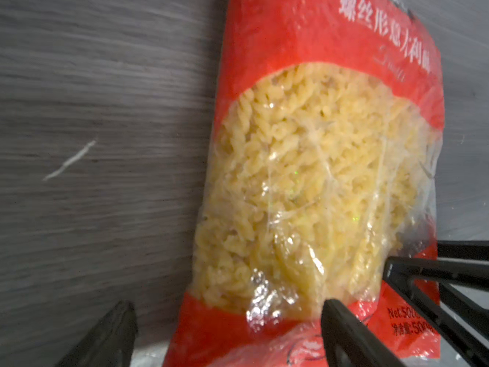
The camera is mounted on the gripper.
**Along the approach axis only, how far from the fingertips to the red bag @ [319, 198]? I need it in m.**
0.027m

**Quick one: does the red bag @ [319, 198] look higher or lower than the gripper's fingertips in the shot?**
higher

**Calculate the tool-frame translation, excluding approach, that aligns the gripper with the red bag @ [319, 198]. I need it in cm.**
4.0cm right, 3.3cm up

